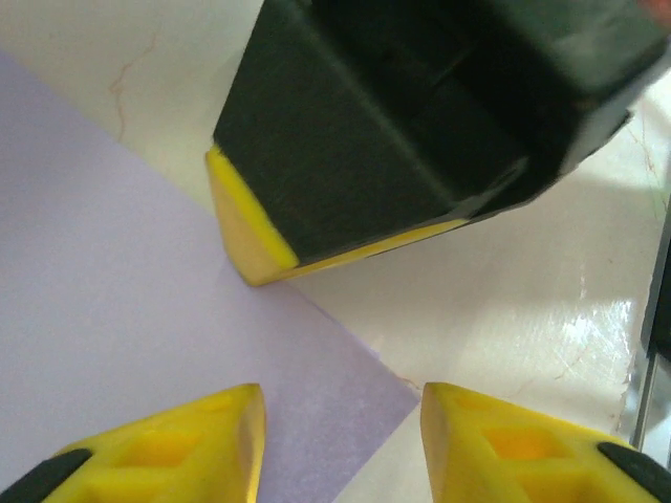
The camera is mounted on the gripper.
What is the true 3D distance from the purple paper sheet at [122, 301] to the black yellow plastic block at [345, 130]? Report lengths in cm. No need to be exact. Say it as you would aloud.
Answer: nine centimetres
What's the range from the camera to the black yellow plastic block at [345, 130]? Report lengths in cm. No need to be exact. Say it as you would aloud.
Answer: eight centimetres
